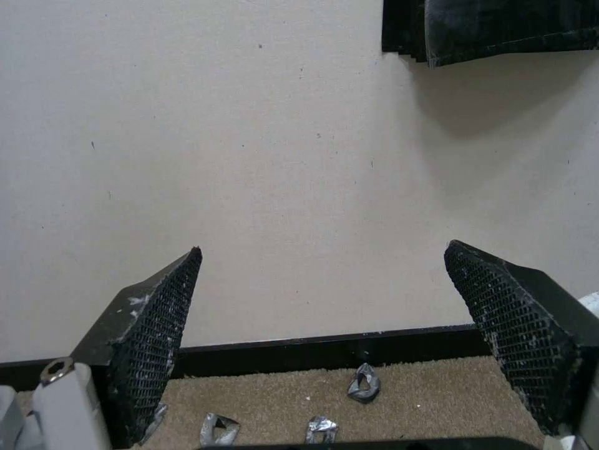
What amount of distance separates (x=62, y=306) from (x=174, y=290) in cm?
58.3

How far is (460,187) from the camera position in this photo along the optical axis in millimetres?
452

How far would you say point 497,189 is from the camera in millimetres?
451

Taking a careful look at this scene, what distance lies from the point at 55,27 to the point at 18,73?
0.079m

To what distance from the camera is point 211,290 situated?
524mm

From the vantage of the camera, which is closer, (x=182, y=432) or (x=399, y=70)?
(x=399, y=70)

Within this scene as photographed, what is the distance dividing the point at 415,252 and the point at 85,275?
1.827ft

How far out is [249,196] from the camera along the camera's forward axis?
467 mm

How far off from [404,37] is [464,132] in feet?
0.435

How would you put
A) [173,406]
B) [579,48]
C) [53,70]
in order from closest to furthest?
1. [579,48]
2. [53,70]
3. [173,406]

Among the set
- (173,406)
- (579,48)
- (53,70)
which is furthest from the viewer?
(173,406)

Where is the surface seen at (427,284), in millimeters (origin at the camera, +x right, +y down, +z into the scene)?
(216, 70, 511)

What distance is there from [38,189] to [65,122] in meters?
0.103

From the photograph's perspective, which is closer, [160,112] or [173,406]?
[160,112]

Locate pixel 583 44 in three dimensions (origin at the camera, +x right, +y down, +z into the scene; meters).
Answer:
(0.298, -0.144, 0.316)

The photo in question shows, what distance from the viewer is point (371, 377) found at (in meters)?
0.541

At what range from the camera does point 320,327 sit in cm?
55.1

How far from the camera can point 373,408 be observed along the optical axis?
1.658 feet

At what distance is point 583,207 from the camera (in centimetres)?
45.7

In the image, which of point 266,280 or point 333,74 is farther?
point 266,280

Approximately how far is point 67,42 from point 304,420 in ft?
1.773

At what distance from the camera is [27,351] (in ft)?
1.914

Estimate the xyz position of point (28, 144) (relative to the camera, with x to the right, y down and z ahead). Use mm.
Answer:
(-401, -94, 447)
